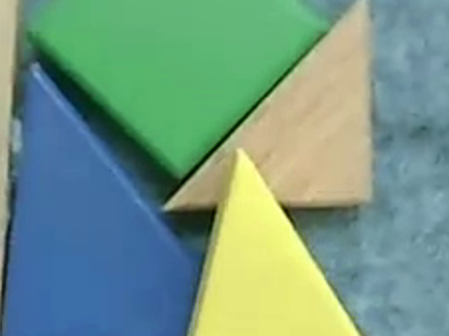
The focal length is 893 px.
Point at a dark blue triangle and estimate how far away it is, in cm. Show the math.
Pixel: (82, 259)
Endpoints: (13, 205), (166, 220)
Apparent span = √((166 - 13)² + (220 - 205)²) = 154 px
Real span ≈ 2.6 cm
Depth = focal length × real span / apparent span = 893 × 2.6 / 154 = 15.1 cm
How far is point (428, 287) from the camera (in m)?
0.157
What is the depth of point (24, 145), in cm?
15.5
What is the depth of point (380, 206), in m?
0.156
